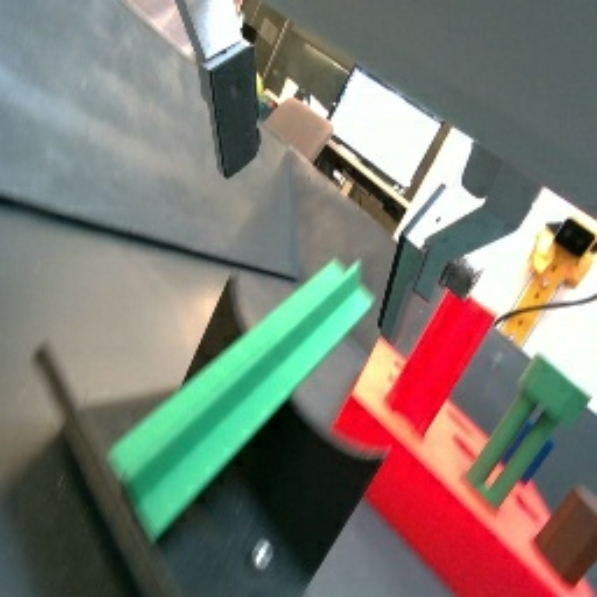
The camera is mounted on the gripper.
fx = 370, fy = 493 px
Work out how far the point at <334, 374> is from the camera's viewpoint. 45.6 cm
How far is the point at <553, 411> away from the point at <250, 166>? 46.5 cm
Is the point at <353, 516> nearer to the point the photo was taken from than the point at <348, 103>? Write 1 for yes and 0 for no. 1
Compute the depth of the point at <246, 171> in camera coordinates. 57.0 cm
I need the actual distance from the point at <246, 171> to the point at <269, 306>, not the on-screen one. 18.4 cm
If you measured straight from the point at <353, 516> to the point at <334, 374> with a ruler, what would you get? 19.4 cm
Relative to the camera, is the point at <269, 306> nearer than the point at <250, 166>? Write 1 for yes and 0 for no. 1
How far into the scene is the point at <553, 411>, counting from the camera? 27.2 cm
